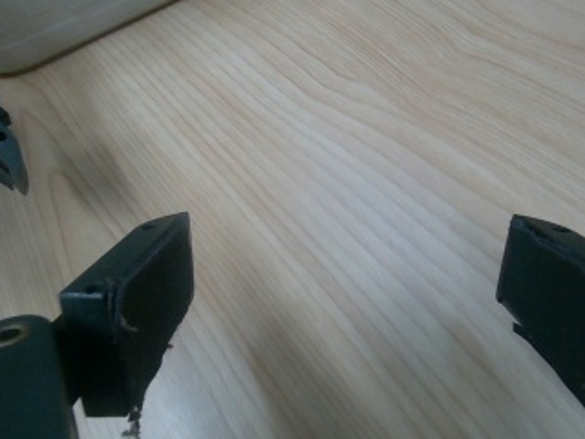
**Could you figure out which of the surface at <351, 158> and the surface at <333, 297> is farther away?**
surface at <351, 158>

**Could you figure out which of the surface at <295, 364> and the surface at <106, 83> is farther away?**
surface at <106, 83>

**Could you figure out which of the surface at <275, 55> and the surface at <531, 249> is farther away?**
surface at <275, 55>

